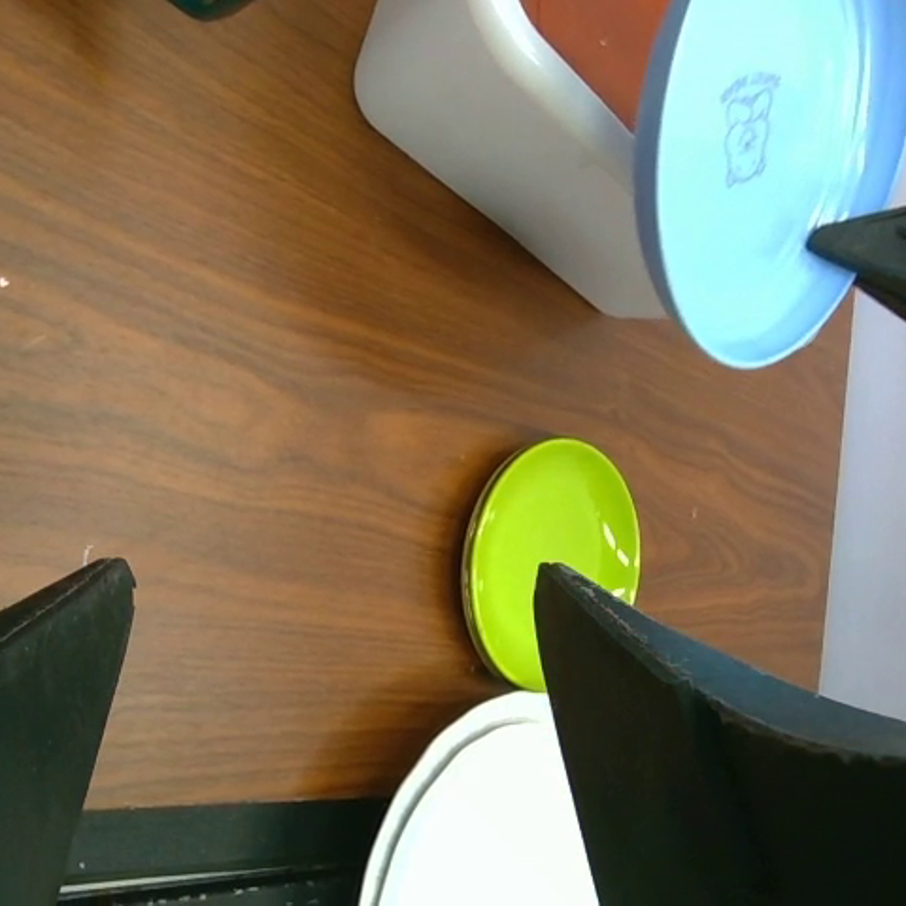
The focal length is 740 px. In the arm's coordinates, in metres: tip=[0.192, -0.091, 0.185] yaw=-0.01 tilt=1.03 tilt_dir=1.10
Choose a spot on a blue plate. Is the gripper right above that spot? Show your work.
Blue plate: pixel (778, 102)
Going straight down, the gripper lands at: (77, 533)
Error right in the picture ≈ 0.252 m
Error up in the picture ≈ 0.191 m
Picture right, in the arm's axes = (cos(yaw), sin(yaw)) = (cos(-0.01), sin(-0.01)) = (1.000, -0.010)
Picture up, in the arm's axes = (-sin(yaw), cos(yaw)) = (0.010, 1.000)
Move = error right · picture right + error up · picture up = 0.252 · (1.000, -0.010) + 0.191 · (0.010, 1.000) = (0.254, 0.188) m
Target = tip + move = (0.192, -0.091) + (0.254, 0.188) = (0.446, 0.097) m
Distance to move = √(0.254² + 0.188²) = 0.316 m
Lined up (within 0.02 m)? 0.316 ≥ 0.02, so no
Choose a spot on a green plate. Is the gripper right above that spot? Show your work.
Green plate: pixel (555, 504)
Going straight down, the gripper lands at: (77, 533)
Error right in the picture ≈ 0.285 m
Error up in the picture ≈ 0.008 m
Picture right, in the arm's axes = (cos(yaw), sin(yaw)) = (cos(-0.01), sin(-0.01)) = (1.000, -0.010)
Picture up, in the arm's axes = (-sin(yaw), cos(yaw)) = (0.010, 1.000)
Move = error right · picture right + error up · picture up = 0.285 · (1.000, -0.010) + 0.008 · (0.010, 1.000) = (0.285, 0.005) m
Target = tip + move = (0.192, -0.091) + (0.285, 0.005) = (0.477, -0.086) m
Distance to move = √(0.285² + 0.005²) = 0.285 m
Lined up (within 0.02 m)? 0.285 ≥ 0.02, so no
